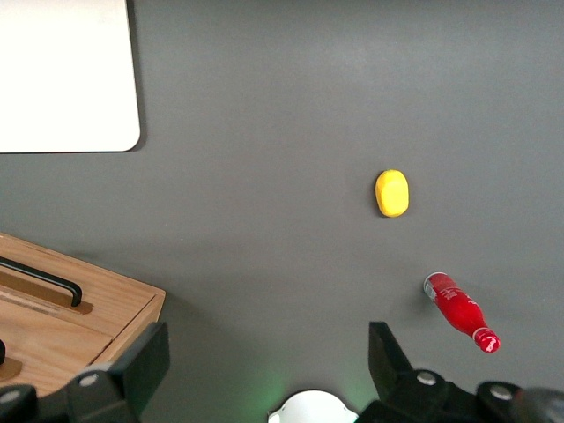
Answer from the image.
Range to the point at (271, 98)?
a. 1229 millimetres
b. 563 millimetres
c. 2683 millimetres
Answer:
b
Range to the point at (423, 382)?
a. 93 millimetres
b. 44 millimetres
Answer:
a
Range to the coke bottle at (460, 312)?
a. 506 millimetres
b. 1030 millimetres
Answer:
a
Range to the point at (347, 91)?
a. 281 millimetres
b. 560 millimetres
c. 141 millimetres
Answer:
b
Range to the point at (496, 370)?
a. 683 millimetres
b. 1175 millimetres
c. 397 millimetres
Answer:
a
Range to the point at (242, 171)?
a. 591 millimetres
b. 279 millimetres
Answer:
a
